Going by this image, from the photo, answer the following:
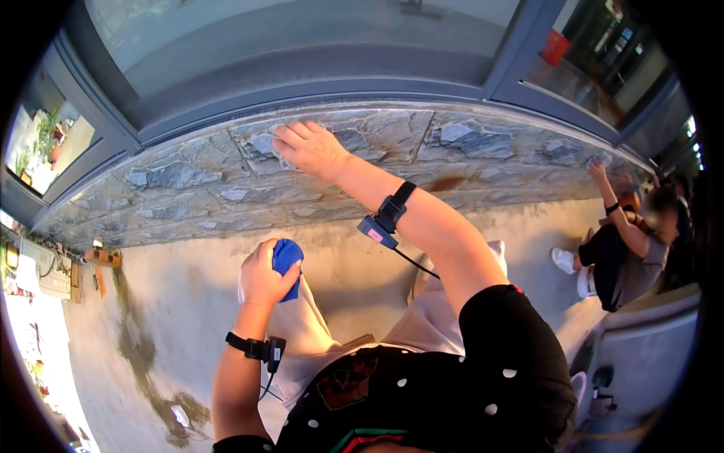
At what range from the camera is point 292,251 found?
411 millimetres

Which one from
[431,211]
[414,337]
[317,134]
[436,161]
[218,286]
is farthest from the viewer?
[218,286]

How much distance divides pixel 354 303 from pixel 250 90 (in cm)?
78.5

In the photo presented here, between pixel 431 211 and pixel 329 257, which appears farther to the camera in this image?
pixel 329 257

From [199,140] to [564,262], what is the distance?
5.474ft

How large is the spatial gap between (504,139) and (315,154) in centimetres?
47.8

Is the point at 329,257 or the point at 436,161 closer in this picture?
the point at 436,161

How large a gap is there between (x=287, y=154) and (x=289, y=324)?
0.33m

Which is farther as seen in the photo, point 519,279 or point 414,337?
point 519,279

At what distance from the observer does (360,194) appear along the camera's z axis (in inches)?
14.80

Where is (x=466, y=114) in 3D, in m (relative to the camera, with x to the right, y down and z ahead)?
(0.232, -0.237, 0.398)

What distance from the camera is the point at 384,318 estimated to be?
0.85 metres

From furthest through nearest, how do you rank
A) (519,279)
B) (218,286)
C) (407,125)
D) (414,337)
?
(519,279), (218,286), (414,337), (407,125)

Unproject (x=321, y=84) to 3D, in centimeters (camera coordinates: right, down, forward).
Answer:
(-5.6, -24.8, 34.2)

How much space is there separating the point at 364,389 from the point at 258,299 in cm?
23.8

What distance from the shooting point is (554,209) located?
3.417ft

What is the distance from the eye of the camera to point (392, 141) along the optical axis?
47.5cm

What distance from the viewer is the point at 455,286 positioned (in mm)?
281

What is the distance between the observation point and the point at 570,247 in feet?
3.28

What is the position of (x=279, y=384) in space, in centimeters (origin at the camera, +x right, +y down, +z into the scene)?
(-17.1, 35.4, 42.3)

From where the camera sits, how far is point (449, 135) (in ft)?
1.52

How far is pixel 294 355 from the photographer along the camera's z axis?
40.2cm

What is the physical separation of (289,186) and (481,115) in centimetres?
51.4
